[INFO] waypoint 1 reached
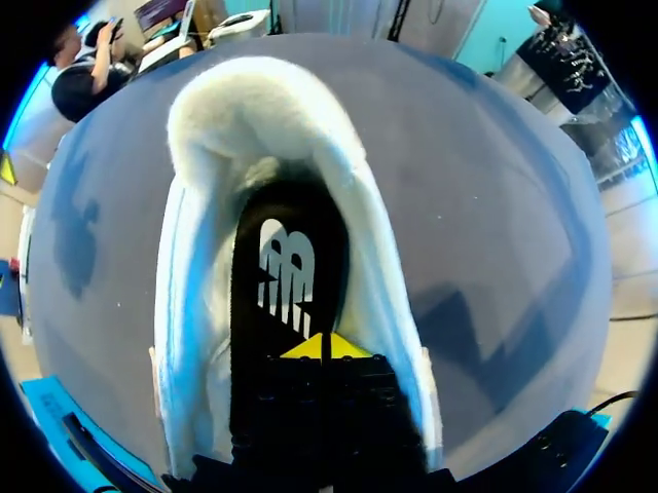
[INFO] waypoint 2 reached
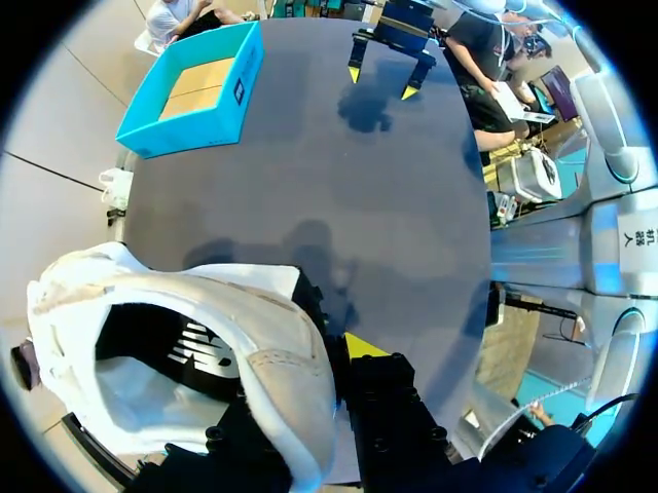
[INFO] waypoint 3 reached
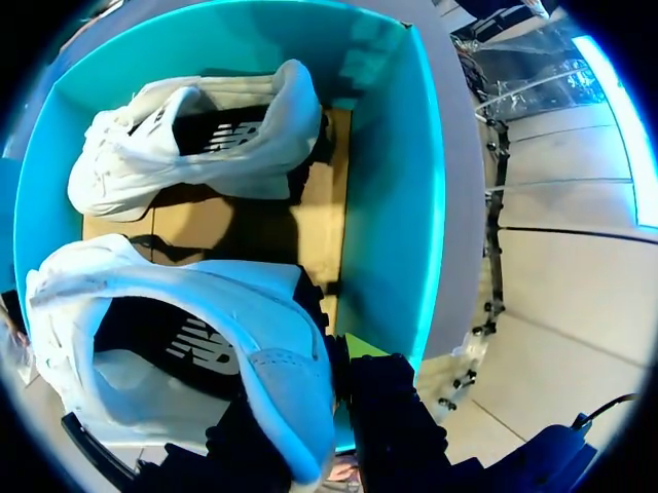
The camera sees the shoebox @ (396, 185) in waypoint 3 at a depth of 12.7 centimetres.
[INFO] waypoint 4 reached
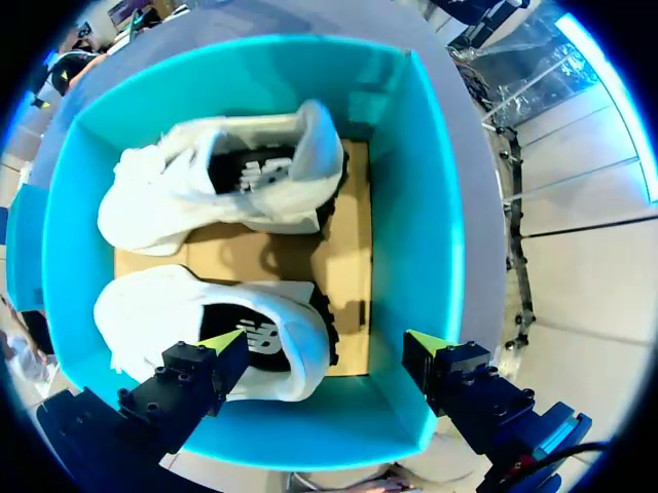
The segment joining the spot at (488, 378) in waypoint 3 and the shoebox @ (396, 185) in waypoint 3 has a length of 201.6 centimetres.
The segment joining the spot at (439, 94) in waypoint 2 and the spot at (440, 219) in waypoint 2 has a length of 42.3 centimetres.
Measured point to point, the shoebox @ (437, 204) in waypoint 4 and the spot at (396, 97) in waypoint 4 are 11.4 centimetres apart.
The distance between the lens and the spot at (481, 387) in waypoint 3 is 122.7 centimetres.
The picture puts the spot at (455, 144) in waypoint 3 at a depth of 25.7 centimetres.
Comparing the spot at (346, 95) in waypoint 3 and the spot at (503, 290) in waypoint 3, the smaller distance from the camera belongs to the spot at (346, 95) in waypoint 3.
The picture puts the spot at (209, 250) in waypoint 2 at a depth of 41.0 centimetres.
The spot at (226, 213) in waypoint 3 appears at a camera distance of 19.7 centimetres.
